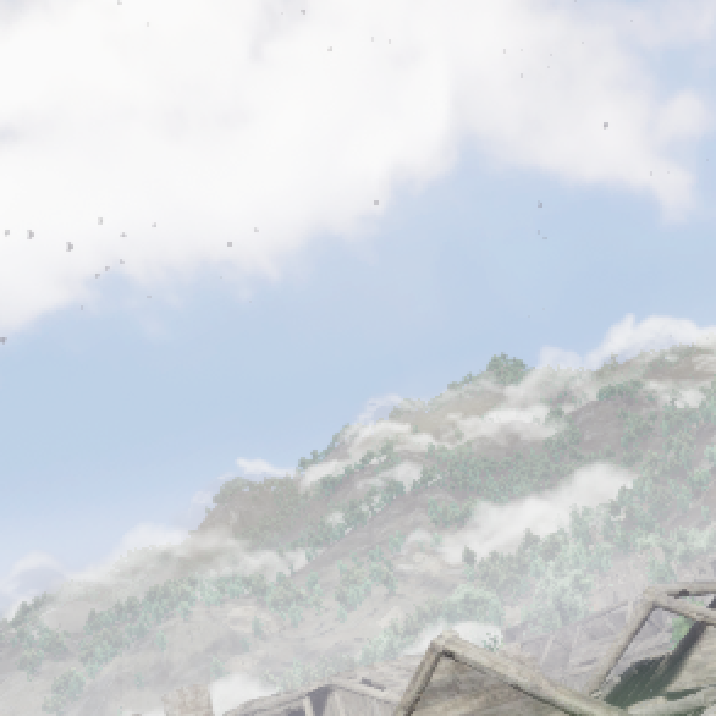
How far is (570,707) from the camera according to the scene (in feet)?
37.9

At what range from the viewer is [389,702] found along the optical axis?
126ft

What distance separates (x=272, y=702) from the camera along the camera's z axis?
1600 inches

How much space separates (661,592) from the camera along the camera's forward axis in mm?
20232

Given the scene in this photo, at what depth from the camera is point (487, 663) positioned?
12.9m

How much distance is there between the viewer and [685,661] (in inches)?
918

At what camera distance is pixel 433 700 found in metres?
13.7

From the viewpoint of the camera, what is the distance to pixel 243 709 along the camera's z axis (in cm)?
4242
